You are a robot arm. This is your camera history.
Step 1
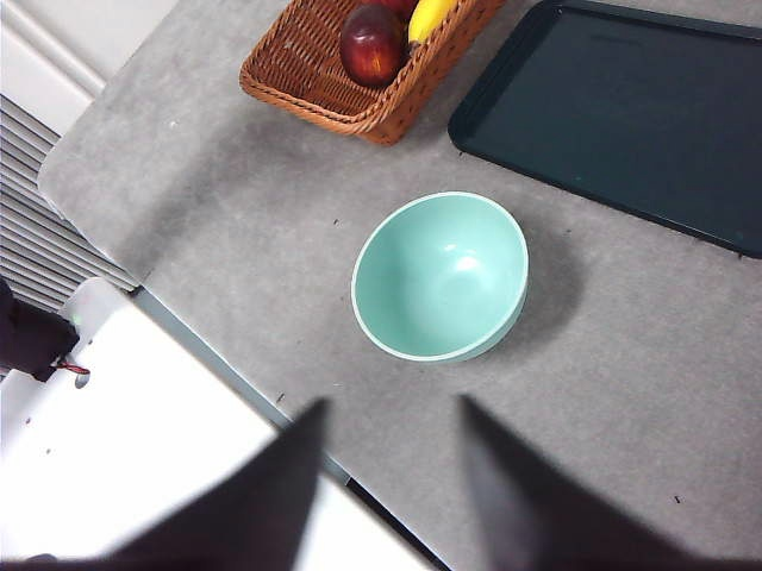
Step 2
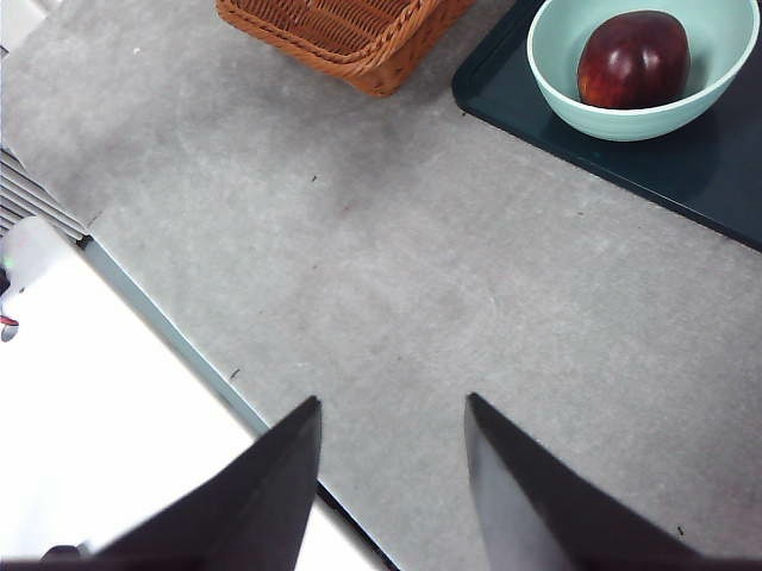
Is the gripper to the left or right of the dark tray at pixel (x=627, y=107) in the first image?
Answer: left
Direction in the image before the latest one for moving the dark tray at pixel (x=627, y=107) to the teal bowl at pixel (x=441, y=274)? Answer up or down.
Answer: down
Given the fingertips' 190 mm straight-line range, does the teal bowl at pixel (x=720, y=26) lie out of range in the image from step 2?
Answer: yes
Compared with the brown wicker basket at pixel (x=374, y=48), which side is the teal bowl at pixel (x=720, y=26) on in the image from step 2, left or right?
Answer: right
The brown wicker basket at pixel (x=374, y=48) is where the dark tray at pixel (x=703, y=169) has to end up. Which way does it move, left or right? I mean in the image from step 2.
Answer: left
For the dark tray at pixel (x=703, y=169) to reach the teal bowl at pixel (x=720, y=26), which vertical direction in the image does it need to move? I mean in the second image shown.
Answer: up
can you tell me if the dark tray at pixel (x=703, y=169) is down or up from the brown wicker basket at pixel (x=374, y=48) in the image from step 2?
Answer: down
